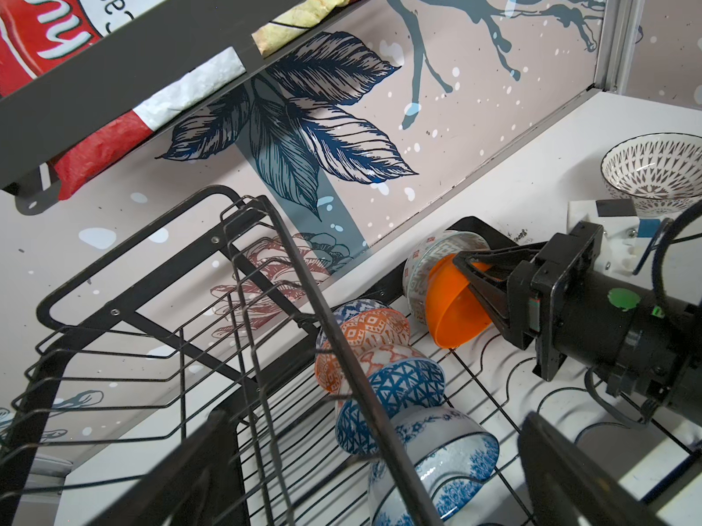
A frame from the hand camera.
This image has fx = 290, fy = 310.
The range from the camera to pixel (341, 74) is 39.8 centimetres.
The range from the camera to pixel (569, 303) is 17.8 centimetres.
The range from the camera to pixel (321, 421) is 36.5 centimetres.
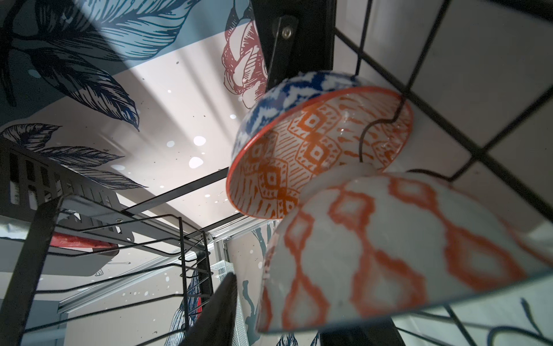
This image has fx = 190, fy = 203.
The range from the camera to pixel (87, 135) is 30.1 centimetres.
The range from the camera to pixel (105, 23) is 21.4 centimetres.
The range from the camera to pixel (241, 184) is 12.3 centimetres.
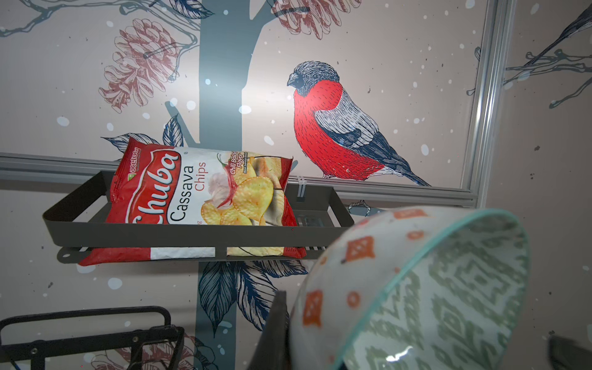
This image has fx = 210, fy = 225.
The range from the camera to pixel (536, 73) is 43.8 centimetres.
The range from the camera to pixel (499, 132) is 49.6 centimetres.
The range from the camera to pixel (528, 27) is 45.6 centimetres.
